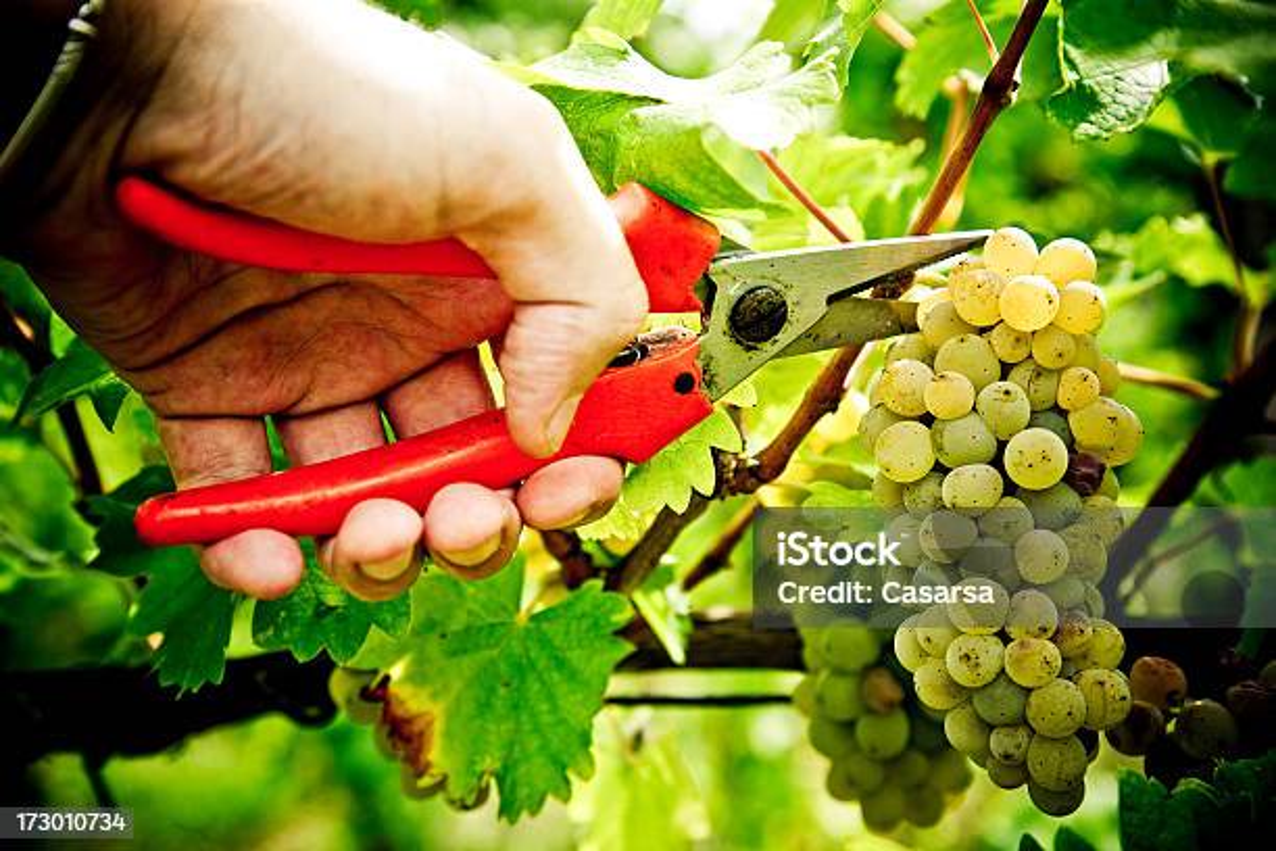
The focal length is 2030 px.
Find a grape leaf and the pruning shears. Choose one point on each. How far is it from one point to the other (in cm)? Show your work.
Grape leaf: at (680, 115), depth ≈ 43.0 cm
Pruning shears: at (605, 414), depth ≈ 43.9 cm
Gap in the image plane ≈ 6.5 cm
Depth gap = 43.9 - 43.0 = 0.9 cm
Distance = √(gap in the image plane² + depth gap²) = √(6.5² + 0.9²) = 6.6 cm
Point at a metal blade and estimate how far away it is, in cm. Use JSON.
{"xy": [805, 299], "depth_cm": 44.4}
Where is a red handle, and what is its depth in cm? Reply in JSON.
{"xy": [311, 251], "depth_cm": 41.5}
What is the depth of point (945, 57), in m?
0.585
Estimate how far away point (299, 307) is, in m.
0.477
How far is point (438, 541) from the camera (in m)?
0.423
